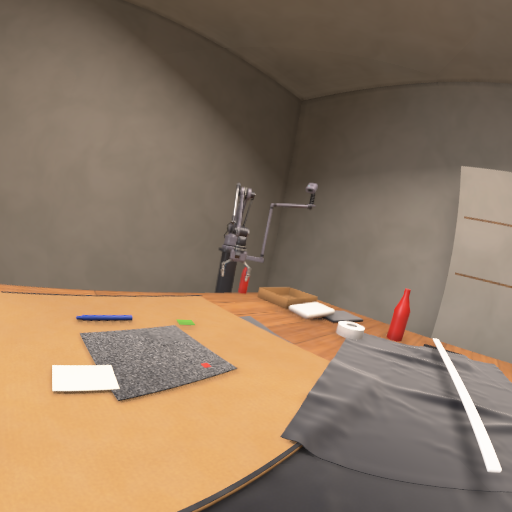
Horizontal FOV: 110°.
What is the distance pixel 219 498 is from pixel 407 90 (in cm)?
318.5

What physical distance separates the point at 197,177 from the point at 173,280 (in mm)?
998

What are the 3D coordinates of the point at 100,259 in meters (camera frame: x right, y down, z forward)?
(-1.271, 0.029, 1.918)

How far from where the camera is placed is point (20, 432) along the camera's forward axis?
0.192 m

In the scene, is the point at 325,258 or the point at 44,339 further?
the point at 325,258

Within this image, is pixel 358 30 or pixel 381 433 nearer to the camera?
pixel 381 433

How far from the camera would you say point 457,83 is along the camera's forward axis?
1672 millimetres

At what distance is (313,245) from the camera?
2867 mm

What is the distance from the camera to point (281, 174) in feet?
10.242

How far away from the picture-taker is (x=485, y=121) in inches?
60.04

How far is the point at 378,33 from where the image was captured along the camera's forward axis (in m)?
1.516

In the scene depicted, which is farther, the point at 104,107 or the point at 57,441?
the point at 104,107

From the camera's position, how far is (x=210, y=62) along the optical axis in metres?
2.156

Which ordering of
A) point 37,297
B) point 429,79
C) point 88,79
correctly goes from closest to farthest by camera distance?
point 37,297 → point 88,79 → point 429,79

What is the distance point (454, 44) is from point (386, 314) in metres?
2.508

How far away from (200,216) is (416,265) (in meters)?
2.046

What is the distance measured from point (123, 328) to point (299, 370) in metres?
0.461

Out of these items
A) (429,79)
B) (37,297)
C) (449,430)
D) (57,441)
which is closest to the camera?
(57,441)

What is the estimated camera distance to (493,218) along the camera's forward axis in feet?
4.213

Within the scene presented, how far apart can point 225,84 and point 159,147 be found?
1.015m

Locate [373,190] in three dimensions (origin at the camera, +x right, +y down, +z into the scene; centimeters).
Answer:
(115.6, -64.4, 238.7)

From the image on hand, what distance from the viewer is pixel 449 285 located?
1503 mm

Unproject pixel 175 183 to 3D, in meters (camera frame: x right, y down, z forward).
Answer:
(-0.722, -0.650, 2.250)
